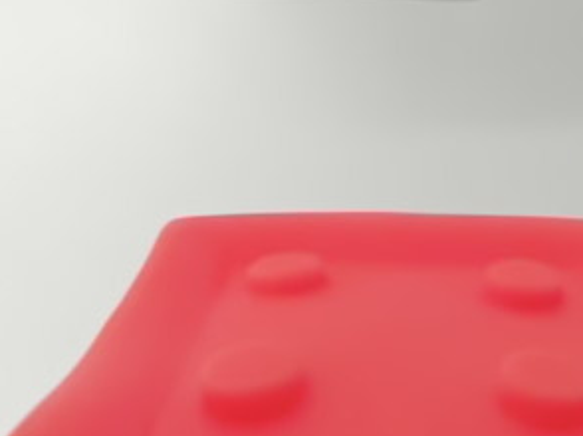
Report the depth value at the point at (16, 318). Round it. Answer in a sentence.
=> I'd say 0.28 metres.
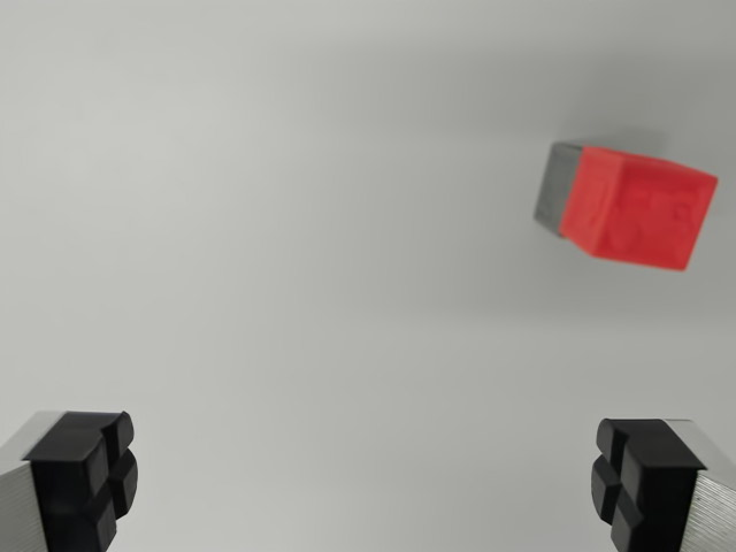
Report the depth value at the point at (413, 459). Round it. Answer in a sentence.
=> I'd say 0.48 metres.
